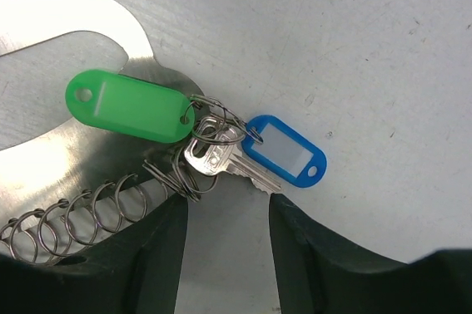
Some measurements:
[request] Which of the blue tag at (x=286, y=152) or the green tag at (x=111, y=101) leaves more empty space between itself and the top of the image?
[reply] the blue tag
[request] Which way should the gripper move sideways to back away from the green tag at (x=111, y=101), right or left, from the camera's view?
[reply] right
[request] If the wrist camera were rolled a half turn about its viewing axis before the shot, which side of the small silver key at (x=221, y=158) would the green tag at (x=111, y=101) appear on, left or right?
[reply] right
